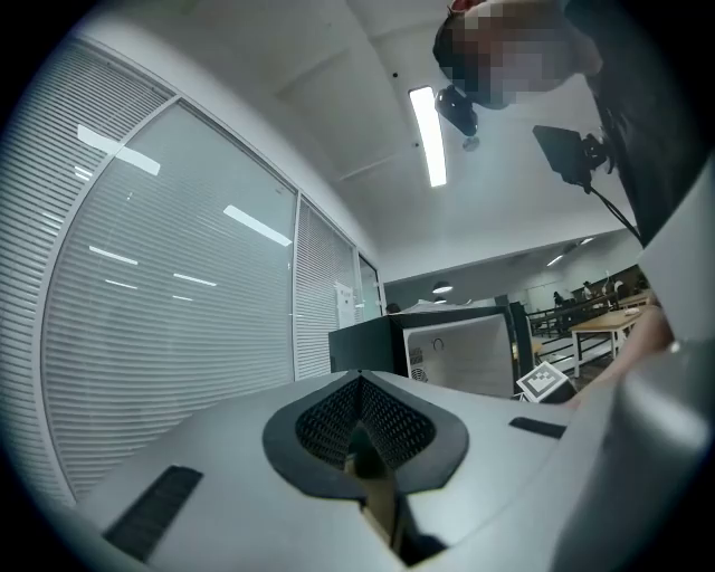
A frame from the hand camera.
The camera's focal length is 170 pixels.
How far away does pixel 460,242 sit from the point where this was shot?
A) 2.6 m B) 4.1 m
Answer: A)
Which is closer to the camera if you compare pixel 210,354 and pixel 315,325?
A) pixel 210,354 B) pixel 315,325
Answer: A)
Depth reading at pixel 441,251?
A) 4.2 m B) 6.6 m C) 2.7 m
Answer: C)
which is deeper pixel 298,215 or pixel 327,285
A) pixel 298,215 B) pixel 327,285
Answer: B)
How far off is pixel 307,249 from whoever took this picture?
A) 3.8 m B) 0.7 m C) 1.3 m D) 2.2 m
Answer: C)
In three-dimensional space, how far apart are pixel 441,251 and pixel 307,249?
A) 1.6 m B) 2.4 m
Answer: B)
